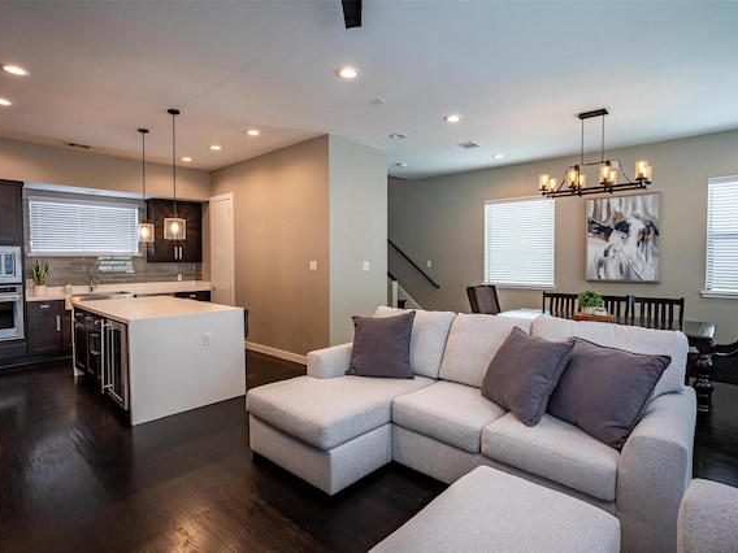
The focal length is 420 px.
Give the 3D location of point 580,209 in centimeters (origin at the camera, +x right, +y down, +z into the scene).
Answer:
(294, -93, 584)

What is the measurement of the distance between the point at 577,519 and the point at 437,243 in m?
6.16

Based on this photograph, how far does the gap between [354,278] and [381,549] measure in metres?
4.01

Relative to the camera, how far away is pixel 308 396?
8.57 ft

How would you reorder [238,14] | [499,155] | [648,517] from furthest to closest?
[499,155] → [238,14] → [648,517]

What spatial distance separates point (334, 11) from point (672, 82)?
287cm

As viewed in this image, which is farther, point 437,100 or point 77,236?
point 77,236

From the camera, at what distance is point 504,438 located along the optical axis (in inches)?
84.6

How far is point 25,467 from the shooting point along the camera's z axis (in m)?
2.68

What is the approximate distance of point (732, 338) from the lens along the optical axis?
483 cm

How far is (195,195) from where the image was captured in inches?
271

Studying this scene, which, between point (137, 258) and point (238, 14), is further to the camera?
point (137, 258)

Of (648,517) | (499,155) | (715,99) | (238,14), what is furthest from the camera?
(499,155)

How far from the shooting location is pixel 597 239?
565 cm

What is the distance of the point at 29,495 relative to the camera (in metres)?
2.37

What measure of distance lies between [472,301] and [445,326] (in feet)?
5.53

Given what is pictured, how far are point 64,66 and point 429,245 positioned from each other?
5.67 m

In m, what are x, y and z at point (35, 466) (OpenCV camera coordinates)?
(-2.17, 1.24, 2.70)

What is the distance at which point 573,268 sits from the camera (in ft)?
19.4

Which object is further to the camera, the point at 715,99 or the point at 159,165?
the point at 159,165

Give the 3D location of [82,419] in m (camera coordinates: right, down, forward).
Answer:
(-2.41, 1.21, 3.48)

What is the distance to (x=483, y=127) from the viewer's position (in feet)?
15.2

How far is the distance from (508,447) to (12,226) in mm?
6107
